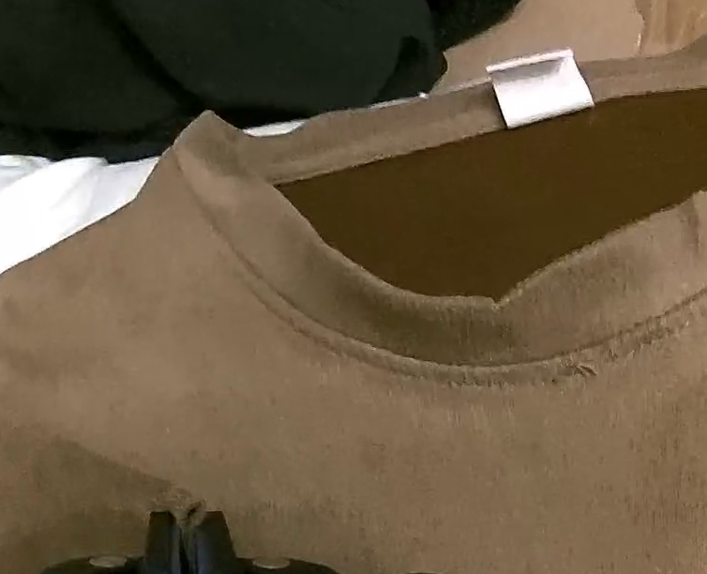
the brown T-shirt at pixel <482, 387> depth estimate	13.7 cm.
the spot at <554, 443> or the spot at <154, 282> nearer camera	The spot at <554, 443>.
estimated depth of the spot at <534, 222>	15.7 cm.
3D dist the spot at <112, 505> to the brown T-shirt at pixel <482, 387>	9.4 cm.
